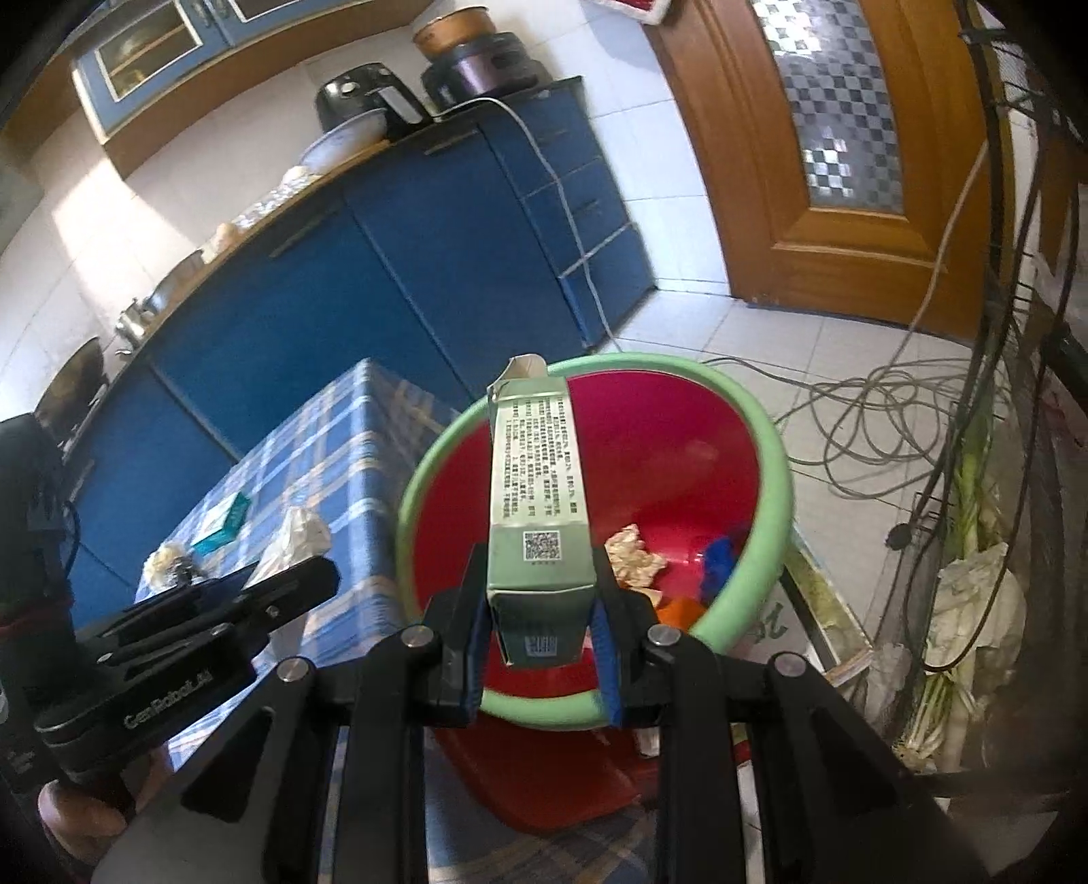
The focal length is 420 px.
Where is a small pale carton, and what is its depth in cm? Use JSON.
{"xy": [542, 578], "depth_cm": 9.2}
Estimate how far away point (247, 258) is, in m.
0.54
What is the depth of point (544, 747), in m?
0.24
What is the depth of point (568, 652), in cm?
11.1
